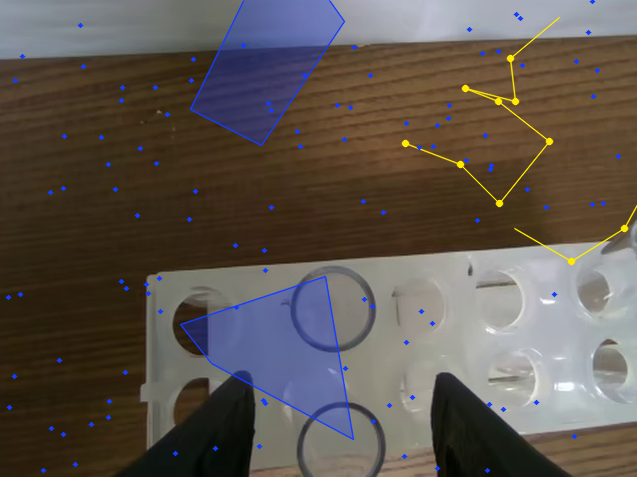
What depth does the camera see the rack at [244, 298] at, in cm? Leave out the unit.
11.9
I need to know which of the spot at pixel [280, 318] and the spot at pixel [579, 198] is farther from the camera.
spot at pixel [579, 198]
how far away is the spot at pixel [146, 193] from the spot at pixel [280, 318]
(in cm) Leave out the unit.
13.6
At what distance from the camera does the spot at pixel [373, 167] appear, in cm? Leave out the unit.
23.0
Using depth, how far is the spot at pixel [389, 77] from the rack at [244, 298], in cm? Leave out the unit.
17.6
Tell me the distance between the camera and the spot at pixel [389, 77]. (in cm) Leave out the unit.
24.4
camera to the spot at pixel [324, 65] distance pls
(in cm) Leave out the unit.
24.3
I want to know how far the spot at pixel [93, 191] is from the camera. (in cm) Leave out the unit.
22.1
